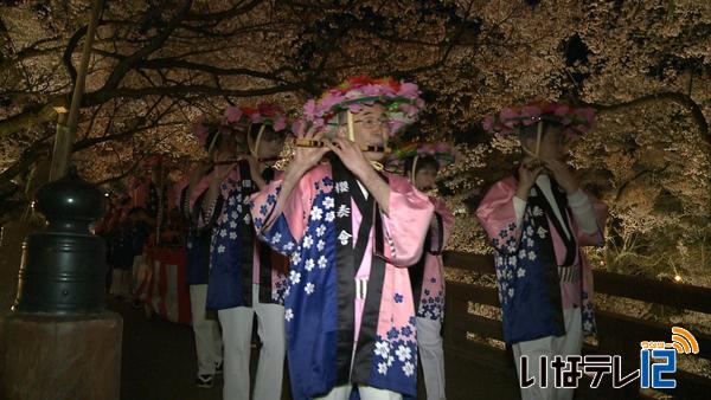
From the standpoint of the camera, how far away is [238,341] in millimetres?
5371

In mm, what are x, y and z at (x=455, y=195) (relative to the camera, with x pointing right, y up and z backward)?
(3716, 154, -23812)

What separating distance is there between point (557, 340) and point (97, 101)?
6.82 metres

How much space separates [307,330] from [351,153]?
0.94m

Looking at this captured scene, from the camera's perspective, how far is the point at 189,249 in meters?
6.77

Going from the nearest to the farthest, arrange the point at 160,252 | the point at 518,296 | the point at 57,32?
the point at 518,296, the point at 160,252, the point at 57,32

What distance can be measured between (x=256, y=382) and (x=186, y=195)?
2.35 meters

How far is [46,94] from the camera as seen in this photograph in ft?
36.6

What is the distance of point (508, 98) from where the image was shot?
1897 centimetres

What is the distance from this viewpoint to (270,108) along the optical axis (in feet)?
18.4

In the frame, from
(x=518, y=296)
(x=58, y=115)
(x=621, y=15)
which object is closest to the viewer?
(x=518, y=296)

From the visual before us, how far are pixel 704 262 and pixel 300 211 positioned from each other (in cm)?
2096

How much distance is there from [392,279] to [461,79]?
15.9 metres

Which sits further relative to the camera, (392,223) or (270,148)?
(270,148)

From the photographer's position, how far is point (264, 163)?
5719mm

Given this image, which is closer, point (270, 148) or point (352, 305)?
point (352, 305)

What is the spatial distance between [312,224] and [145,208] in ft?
28.1

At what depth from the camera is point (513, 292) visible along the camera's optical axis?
5.05 m

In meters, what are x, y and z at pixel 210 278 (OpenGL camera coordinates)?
(-1.25, -0.68, -5.54)

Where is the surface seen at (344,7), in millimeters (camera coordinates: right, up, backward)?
(-206, 3531, -11766)

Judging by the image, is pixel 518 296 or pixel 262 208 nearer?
pixel 262 208

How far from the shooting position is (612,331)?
20.6 ft

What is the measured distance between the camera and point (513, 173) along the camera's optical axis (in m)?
5.25
